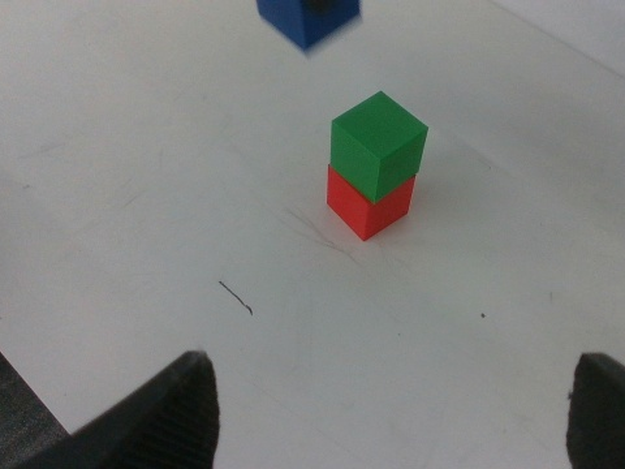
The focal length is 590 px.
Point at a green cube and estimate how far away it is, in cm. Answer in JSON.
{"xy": [378, 136], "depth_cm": 40.8}
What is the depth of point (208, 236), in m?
0.474
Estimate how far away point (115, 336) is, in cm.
41.9
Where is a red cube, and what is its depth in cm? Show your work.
Pixel: (366, 215)
Opposite edges: (327, 200), (408, 210)
Span in the image = √((408 - 327)² + (210 - 200)²) = 82 px
Physical span ≈ 6.9 cm
Distance from the camera = focal length · physical span / span in the image = 590 · 6.9 / 82 = 49.6 cm
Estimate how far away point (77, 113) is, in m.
0.537
